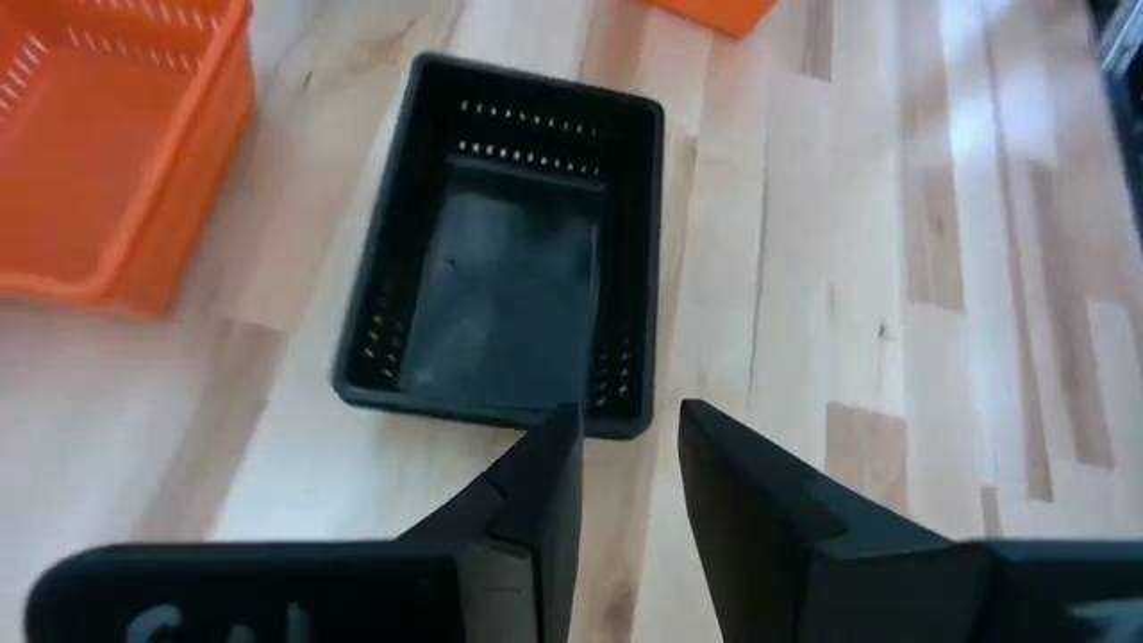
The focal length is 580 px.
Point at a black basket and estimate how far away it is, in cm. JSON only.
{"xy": [497, 331], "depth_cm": 27.3}
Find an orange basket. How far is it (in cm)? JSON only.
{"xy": [125, 70], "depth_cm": 28.2}
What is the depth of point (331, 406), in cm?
25.2
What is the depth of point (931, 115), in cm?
40.0
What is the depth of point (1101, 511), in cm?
31.0
